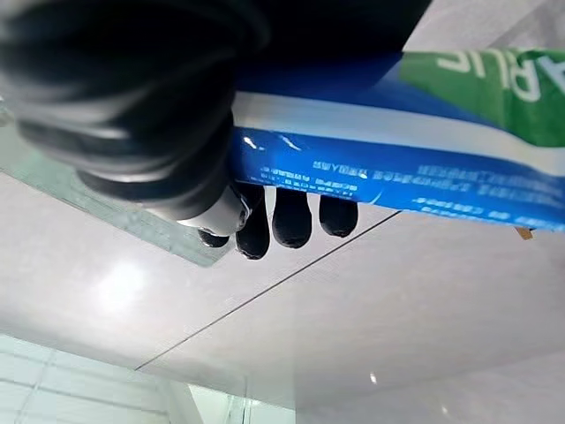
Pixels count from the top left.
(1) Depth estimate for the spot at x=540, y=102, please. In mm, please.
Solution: It's roughly 64 millimeters from the lens.
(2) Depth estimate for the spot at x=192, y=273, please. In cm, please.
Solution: Close to 67.4 centimeters.
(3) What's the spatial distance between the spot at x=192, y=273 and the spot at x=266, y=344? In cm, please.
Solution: Close to 37.3 centimeters.
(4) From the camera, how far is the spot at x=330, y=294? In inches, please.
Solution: It's roughly 27.3 inches from the lens.
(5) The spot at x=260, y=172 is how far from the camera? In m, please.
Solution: About 0.090 meters from the camera.
